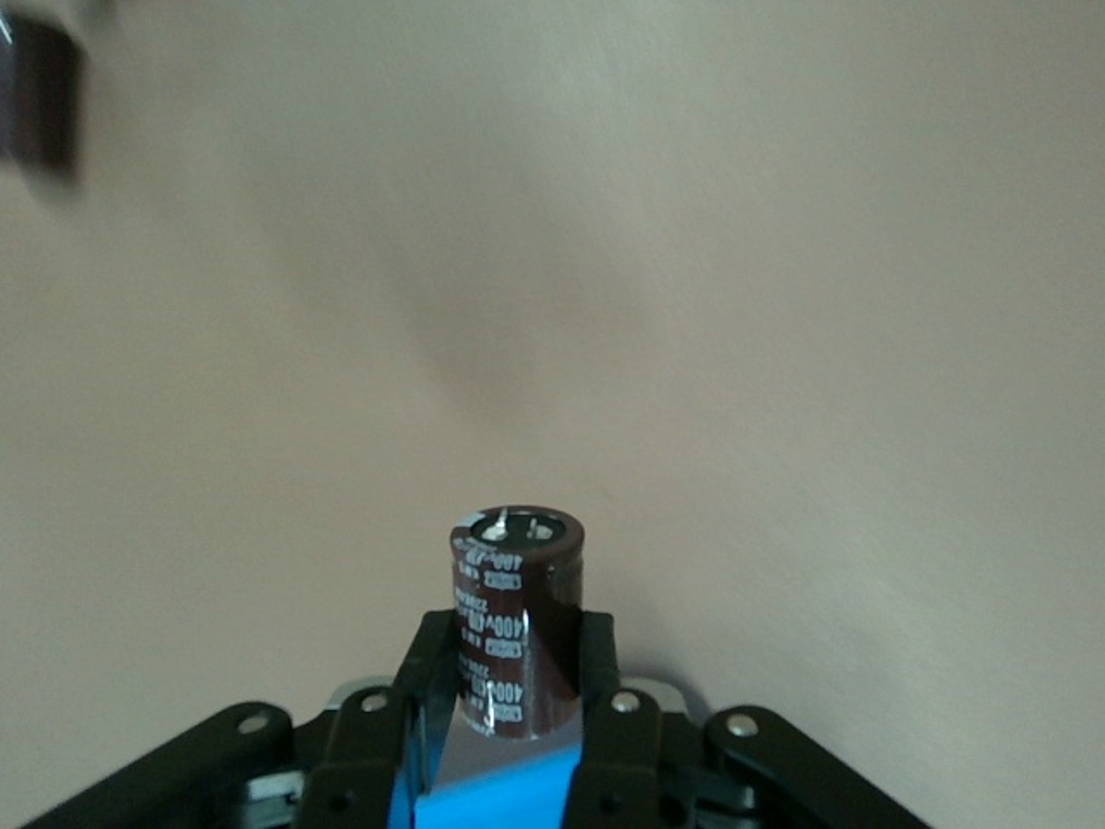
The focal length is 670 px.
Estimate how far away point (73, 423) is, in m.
0.316
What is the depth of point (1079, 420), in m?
0.248
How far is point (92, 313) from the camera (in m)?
0.305
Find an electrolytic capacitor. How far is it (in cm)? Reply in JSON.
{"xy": [513, 624], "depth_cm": 13.6}
